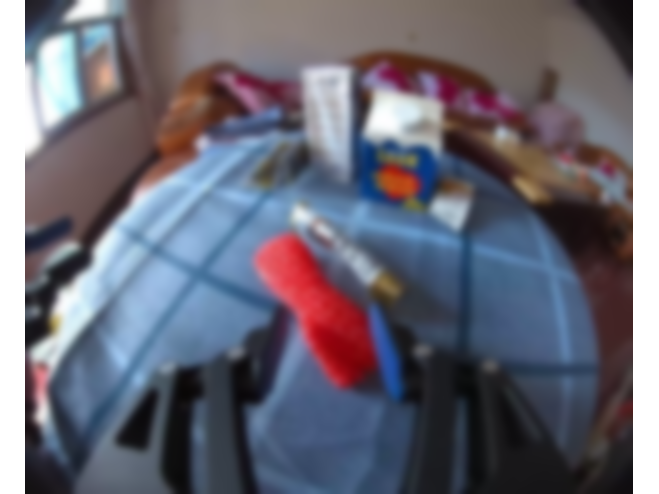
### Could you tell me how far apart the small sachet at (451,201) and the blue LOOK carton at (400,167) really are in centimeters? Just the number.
6.2

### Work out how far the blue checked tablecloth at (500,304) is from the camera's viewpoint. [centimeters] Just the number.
14.0

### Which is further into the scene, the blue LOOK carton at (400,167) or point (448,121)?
point (448,121)

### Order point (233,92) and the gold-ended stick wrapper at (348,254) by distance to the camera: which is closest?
gold-ended stick wrapper at (348,254)

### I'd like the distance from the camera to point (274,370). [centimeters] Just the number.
8.0

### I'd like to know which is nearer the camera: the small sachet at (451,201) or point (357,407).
point (357,407)

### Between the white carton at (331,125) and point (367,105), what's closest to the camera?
white carton at (331,125)

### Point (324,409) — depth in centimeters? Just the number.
10.8

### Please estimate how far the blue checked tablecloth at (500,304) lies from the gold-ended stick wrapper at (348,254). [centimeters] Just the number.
12.6

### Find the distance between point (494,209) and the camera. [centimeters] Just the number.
21.2

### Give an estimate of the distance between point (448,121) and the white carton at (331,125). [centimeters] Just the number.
130.7

